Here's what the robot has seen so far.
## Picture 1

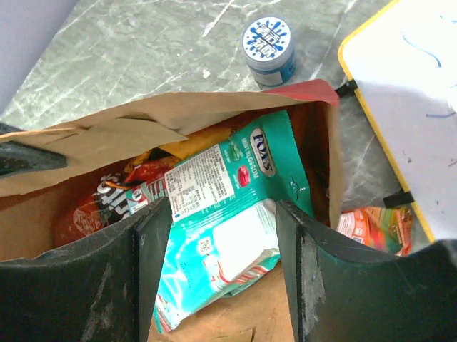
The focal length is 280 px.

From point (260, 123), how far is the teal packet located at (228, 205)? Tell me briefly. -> About 2.8 inches.
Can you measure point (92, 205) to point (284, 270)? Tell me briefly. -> Roughly 8.7 inches.
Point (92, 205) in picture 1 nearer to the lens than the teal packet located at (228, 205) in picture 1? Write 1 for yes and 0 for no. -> 0
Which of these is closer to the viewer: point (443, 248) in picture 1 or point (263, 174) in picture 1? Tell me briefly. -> It's point (443, 248) in picture 1.
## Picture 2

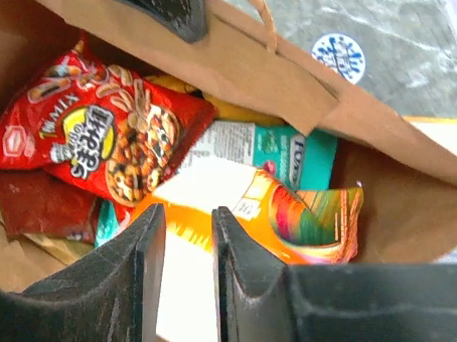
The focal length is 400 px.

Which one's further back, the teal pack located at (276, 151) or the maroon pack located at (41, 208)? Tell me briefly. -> The farther one is the teal pack.
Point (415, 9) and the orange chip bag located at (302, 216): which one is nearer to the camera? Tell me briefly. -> Looks like the orange chip bag located at (302, 216).
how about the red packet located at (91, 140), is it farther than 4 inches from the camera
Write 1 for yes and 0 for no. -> 1
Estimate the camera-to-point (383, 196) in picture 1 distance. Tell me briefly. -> 13.7 inches, roughly.
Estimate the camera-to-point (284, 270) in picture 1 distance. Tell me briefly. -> It's about 4.7 inches away.
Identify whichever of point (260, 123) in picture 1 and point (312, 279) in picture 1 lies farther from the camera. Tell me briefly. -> Point (260, 123) in picture 1 is more distant.
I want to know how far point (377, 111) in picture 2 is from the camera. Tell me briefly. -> Around 7.4 inches.
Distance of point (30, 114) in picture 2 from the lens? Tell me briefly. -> The depth is 9.5 inches.
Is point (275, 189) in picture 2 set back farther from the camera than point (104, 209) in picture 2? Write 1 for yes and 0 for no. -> 0
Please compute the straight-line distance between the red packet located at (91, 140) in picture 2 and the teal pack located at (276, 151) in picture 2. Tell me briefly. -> Best guess: 5.2 inches.
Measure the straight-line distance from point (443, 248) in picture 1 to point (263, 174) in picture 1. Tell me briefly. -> ~7.2 inches
